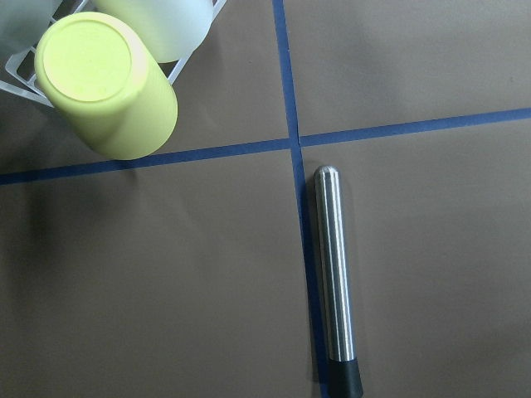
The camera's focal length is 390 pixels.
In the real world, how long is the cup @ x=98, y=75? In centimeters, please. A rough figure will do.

Estimated 10 cm.

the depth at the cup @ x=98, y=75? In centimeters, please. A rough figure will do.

Looks like 20 cm.

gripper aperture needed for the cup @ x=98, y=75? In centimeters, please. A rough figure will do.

Maybe 6 cm.

